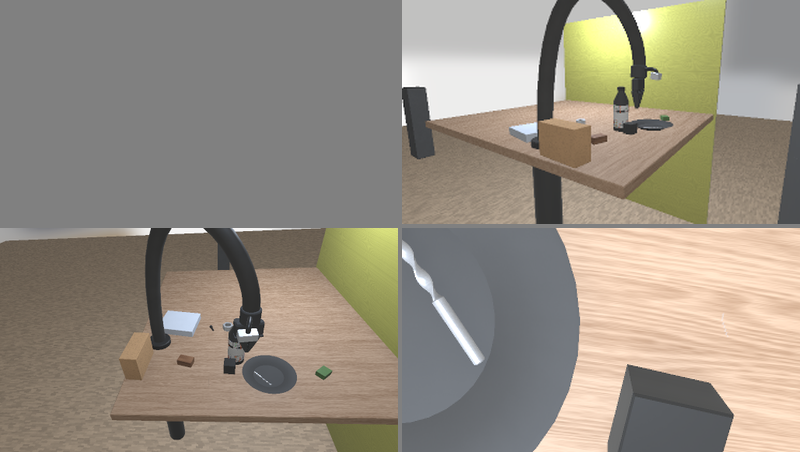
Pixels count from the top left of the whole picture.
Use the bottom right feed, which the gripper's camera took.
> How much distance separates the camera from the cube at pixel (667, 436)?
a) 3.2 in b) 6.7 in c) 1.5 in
b
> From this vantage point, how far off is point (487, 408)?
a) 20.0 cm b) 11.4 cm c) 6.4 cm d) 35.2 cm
a
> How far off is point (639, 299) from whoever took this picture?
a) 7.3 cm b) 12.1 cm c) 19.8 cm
c
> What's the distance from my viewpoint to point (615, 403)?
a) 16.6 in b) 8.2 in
b
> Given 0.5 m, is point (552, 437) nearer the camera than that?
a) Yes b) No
a
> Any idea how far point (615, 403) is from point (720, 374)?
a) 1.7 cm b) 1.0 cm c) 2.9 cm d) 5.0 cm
d
